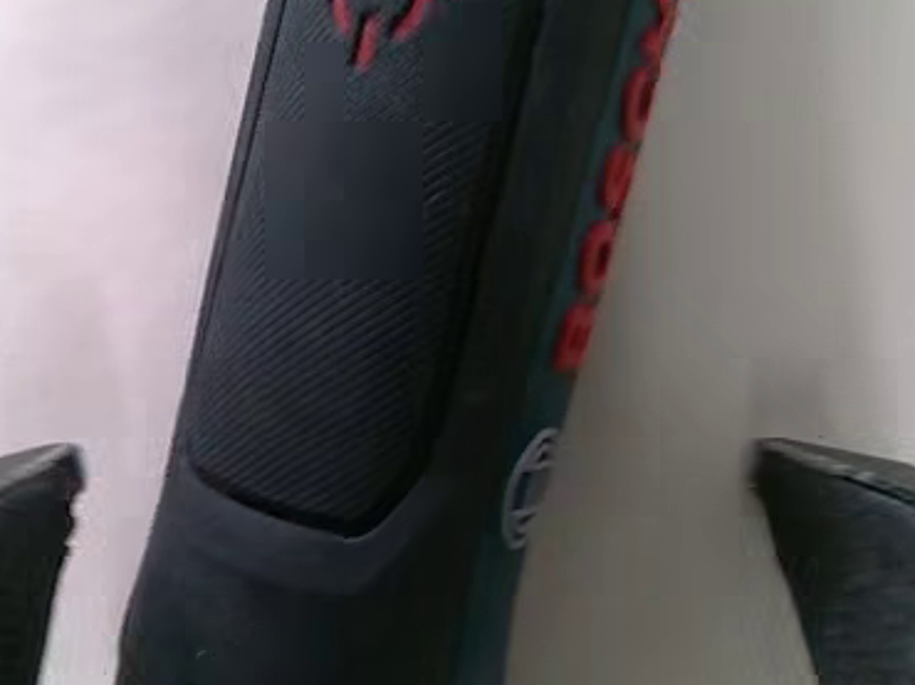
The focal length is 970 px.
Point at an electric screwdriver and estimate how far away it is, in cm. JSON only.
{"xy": [473, 8], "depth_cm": 7.7}
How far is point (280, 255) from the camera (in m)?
0.084
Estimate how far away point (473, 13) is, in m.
0.077
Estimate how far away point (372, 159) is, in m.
0.080
